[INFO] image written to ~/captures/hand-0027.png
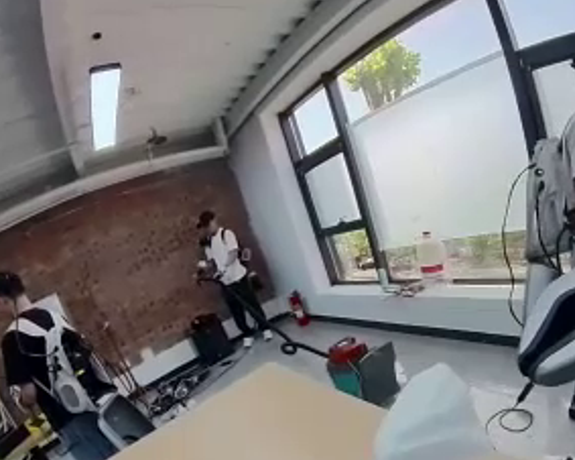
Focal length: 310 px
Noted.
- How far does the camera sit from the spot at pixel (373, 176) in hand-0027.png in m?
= 2.89
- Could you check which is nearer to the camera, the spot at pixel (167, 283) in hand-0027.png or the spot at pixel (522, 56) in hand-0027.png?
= spot at pixel (522, 56) in hand-0027.png
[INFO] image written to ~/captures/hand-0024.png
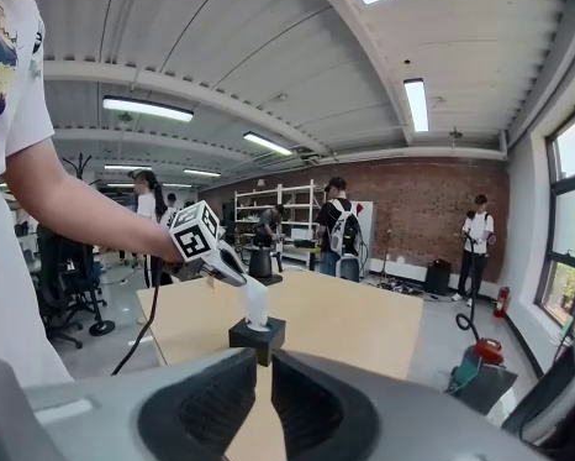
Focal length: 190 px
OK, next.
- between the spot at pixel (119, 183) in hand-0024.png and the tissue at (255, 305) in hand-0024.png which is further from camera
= spot at pixel (119, 183) in hand-0024.png
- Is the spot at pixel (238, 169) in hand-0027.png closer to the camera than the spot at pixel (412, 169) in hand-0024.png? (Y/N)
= N
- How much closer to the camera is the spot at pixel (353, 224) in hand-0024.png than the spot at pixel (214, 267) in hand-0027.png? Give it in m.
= 2.11
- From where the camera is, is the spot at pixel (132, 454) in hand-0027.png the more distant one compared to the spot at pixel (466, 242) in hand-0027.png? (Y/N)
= N
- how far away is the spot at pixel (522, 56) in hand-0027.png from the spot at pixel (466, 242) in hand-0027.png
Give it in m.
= 1.39
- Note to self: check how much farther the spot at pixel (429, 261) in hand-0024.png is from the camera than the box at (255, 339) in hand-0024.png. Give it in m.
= 2.81
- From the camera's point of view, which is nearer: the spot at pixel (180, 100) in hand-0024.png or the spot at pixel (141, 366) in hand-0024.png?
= spot at pixel (141, 366) in hand-0024.png
